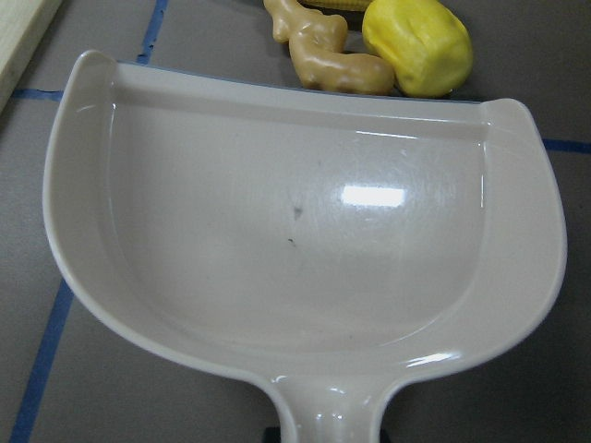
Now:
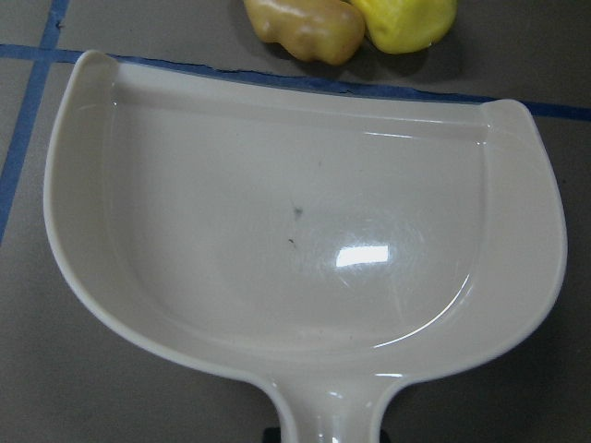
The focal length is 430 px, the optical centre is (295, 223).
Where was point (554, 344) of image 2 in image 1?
[579, 350]
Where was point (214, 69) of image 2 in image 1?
hidden
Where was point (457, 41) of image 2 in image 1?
[475, 88]
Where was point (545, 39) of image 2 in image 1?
[554, 86]
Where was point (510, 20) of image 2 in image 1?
[521, 71]
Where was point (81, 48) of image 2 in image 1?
hidden
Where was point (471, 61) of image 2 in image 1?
hidden
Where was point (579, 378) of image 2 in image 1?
out of view
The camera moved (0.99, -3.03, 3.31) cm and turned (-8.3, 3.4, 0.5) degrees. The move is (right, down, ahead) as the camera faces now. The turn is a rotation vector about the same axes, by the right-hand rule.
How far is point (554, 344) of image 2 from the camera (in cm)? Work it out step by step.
Same point in image 1: (579, 350)
Lens distortion: small
With the camera's turn undone = (579, 350) rotated by (8.3, -3.4, -0.5) degrees = (537, 279)
Shift in y = 279 - 344 = -65 px
Pixels from centre = 279 - 223 = 56 px
Depth = (focal length * move down - pixels from centre * move ahead) / shift = (430 * (-3.03) - 56 * 3.31) / (-65) = (-1302.9 - 185.36) / (-65) = -1488.26 / (-65) = 22.9 cm
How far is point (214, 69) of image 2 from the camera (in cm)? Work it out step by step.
Same point in image 1: hidden, so can't triangulate
Depth by eye ~ 26.5 cm
